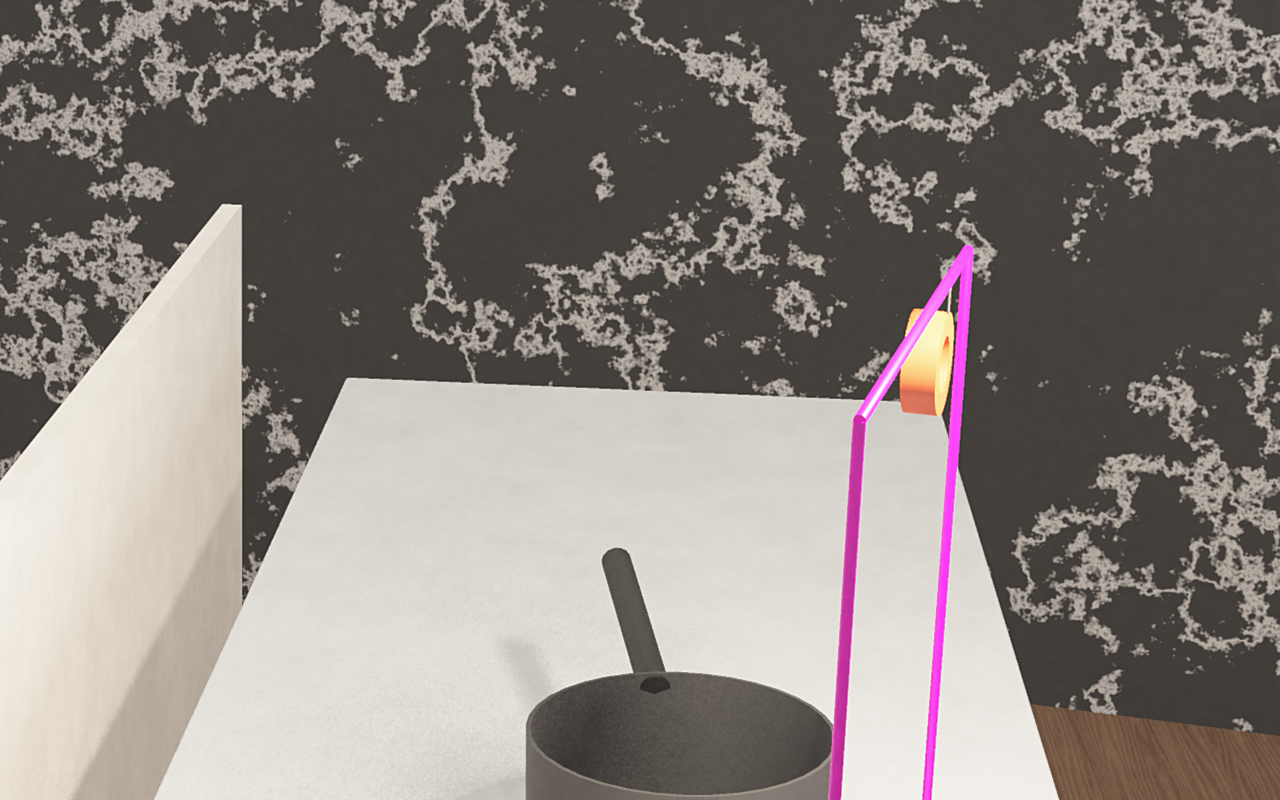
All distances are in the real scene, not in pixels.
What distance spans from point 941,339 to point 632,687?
1.513 feet

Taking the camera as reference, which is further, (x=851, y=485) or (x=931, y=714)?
(x=931, y=714)

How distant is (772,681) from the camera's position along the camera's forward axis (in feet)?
6.927

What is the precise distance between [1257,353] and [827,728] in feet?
8.426

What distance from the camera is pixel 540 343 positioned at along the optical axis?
4.435 m

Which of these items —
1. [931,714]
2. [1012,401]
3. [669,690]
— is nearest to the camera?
[931,714]

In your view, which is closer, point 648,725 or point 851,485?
point 851,485

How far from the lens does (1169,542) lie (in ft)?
14.009

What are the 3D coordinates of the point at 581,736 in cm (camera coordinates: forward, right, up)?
(180.0, -3.9, -22.4)

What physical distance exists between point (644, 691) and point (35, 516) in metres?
0.483

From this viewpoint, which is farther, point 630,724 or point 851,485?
point 630,724

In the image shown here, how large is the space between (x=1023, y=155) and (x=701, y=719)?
2476mm

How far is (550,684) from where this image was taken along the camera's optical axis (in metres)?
2.088

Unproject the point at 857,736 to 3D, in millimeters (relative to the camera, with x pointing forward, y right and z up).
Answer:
(2014, 162, -251)

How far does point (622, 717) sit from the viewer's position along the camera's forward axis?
5.954 ft

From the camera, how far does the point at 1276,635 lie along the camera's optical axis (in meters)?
4.268

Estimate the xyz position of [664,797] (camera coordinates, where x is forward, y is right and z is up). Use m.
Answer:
(1.627, 0.015, -0.240)

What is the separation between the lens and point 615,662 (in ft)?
7.010

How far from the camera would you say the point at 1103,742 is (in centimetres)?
425.8

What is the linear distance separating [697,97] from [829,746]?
8.596 ft

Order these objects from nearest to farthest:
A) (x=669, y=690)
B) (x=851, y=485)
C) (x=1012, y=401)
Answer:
(x=851, y=485), (x=669, y=690), (x=1012, y=401)

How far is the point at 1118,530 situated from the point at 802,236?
0.686 m

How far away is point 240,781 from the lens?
189.5cm
